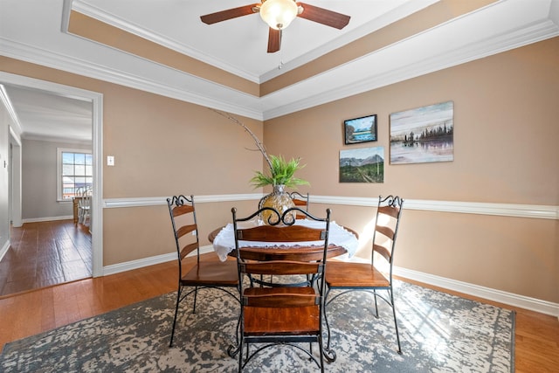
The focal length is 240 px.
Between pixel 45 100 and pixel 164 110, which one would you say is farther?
pixel 45 100

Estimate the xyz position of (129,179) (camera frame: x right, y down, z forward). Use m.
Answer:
(-1.91, -0.09, 3.01)

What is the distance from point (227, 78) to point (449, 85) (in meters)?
2.68

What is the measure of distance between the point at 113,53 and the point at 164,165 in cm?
139

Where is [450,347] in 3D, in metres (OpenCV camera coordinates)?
(1.15, 1.08, 1.59)

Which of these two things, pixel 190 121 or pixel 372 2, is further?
pixel 190 121

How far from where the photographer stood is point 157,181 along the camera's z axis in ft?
10.6

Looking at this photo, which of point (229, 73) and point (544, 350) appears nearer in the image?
point (544, 350)

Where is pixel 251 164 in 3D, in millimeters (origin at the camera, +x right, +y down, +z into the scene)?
(-509, -404, 4355)

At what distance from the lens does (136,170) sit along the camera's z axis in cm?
306

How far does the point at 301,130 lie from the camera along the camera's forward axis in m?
3.87

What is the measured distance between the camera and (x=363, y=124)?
3.09m

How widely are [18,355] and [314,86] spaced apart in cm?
371

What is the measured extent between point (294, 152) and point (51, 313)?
3.39 m

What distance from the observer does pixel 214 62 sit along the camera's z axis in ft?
10.3

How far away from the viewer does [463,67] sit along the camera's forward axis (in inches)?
93.0

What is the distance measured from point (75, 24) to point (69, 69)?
68 centimetres

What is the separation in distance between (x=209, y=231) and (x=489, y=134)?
3.71 metres

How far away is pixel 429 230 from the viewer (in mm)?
2609

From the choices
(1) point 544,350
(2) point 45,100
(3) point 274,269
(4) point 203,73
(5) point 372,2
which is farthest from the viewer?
(2) point 45,100

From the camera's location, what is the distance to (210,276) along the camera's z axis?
170 cm

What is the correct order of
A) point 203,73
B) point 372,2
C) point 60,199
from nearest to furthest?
point 372,2, point 203,73, point 60,199

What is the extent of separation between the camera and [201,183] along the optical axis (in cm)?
369
